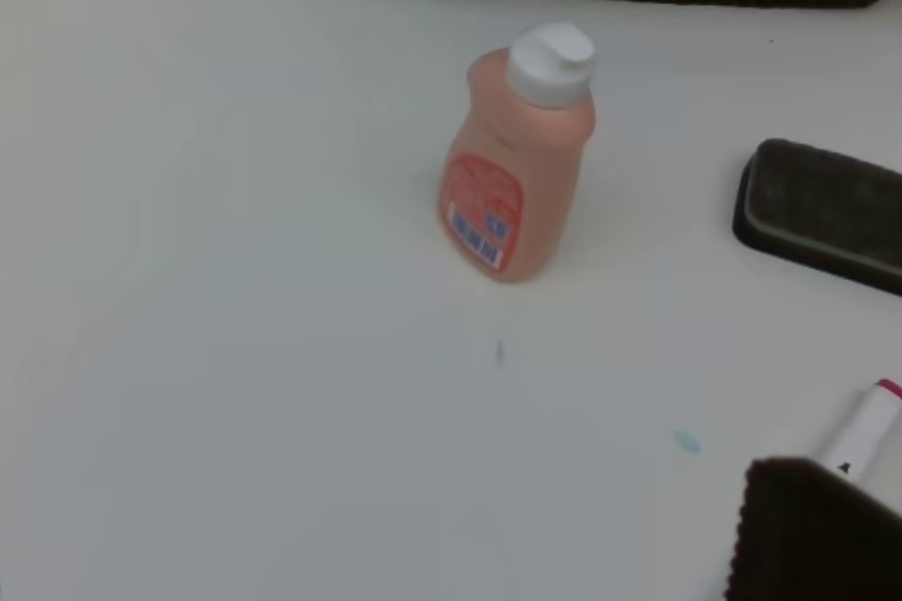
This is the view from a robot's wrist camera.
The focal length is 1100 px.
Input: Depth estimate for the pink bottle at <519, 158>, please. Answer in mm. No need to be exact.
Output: 363
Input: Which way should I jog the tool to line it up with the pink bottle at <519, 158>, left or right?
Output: right
